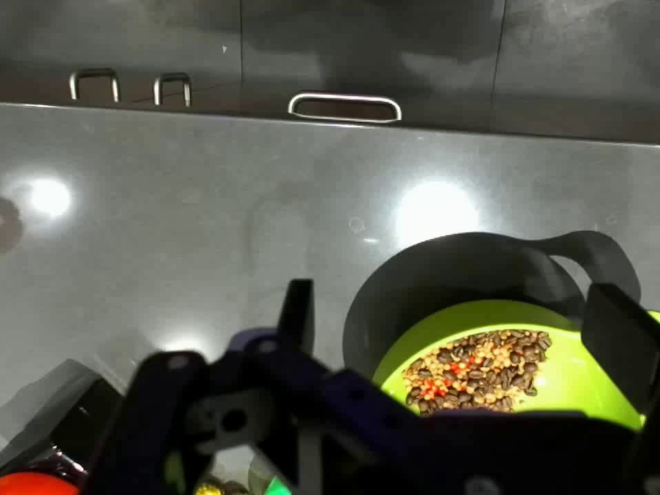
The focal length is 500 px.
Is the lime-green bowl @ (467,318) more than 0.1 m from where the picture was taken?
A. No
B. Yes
B
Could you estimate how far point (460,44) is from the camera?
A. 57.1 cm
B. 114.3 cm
B
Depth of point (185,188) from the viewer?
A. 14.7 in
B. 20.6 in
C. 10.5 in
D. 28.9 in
A
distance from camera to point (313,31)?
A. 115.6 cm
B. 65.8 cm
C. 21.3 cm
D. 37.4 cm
A
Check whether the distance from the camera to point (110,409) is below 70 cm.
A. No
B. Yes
B
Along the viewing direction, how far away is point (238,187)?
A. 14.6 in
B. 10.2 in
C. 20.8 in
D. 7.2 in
A
